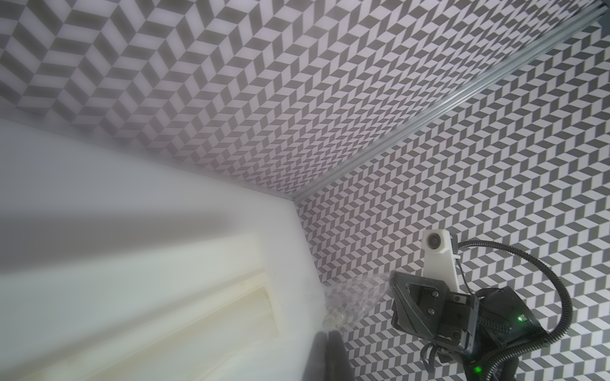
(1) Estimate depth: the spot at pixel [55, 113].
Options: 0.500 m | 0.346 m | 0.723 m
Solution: 0.346 m
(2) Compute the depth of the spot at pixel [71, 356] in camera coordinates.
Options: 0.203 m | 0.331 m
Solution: 0.203 m
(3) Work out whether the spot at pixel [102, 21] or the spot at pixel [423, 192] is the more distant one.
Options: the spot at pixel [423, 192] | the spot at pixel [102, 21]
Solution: the spot at pixel [423, 192]
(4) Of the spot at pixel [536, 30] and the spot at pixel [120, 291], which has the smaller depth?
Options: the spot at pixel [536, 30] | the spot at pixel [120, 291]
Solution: the spot at pixel [120, 291]
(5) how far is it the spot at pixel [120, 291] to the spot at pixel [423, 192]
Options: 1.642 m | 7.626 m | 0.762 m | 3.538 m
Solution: 0.762 m
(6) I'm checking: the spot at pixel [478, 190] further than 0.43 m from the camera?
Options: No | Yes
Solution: Yes
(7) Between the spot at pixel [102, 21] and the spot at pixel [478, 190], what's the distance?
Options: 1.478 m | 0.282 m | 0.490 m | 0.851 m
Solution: 0.851 m
